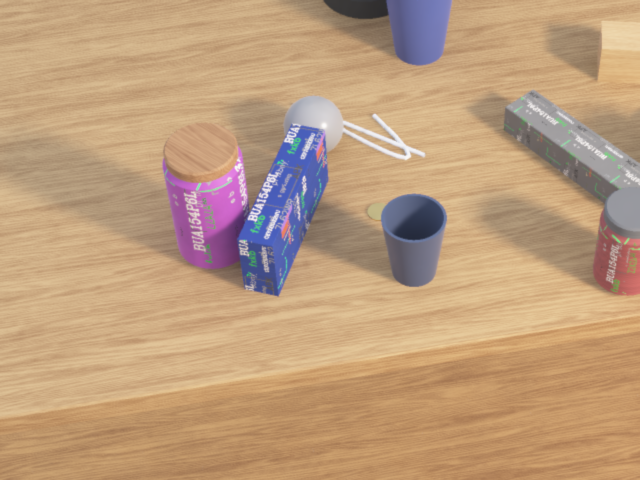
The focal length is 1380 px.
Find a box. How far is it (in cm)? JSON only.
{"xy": [570, 146], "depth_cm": 151.0}
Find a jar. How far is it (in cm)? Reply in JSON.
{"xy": [206, 193], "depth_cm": 137.6}
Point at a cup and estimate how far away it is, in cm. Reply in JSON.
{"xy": [414, 225], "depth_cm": 143.9}
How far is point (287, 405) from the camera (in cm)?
219.0
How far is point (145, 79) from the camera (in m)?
1.677
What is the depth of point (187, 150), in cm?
138.1
